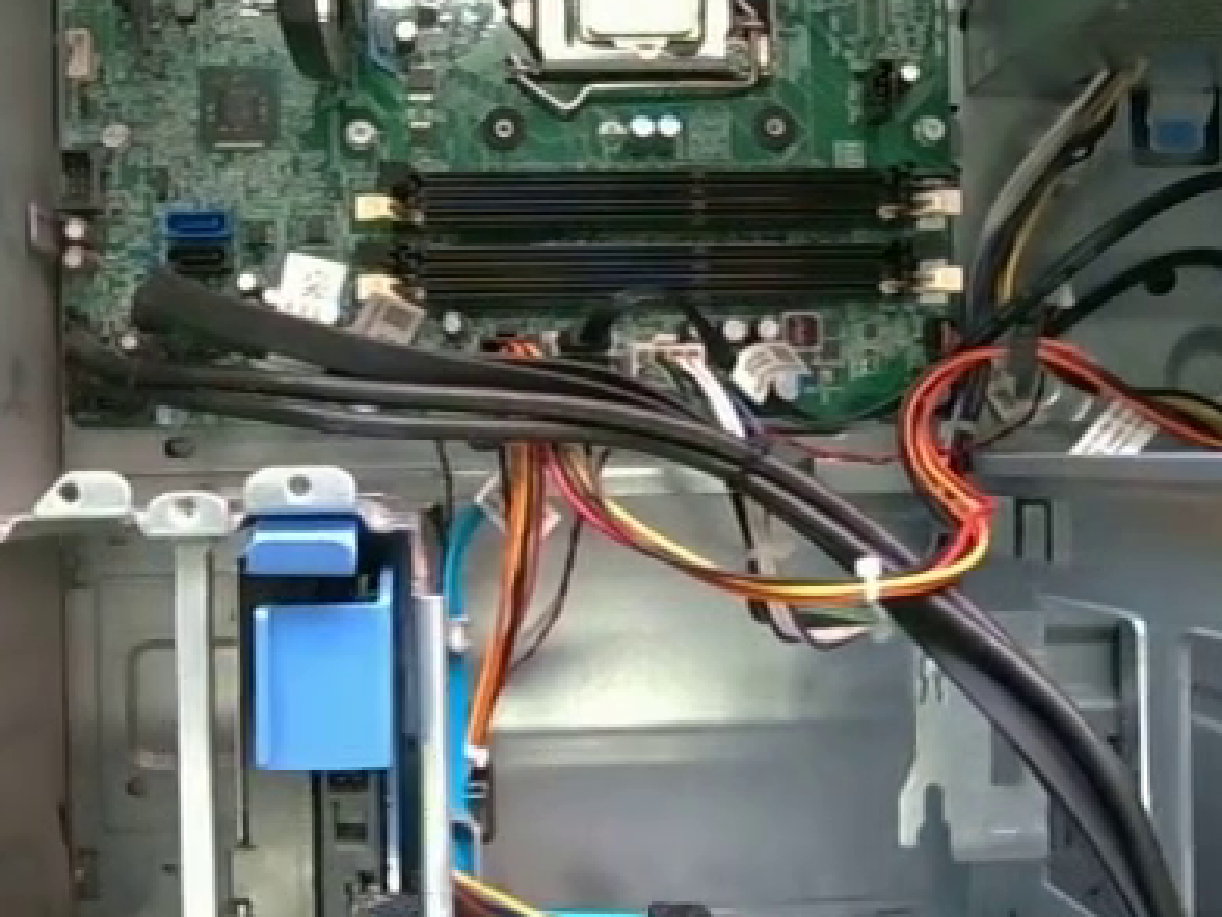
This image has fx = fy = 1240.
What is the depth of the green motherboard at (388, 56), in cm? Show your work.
Real size: about 24.2 cm
Edges: (67, 56), (946, 56)
Size in the image = 946 - 67 = 879 px
Depth = focal length * real size / size in the image = 1240 * 24.2 / 879 = 34.1 cm
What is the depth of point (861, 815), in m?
0.357
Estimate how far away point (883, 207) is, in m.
0.336
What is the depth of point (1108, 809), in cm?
23.4
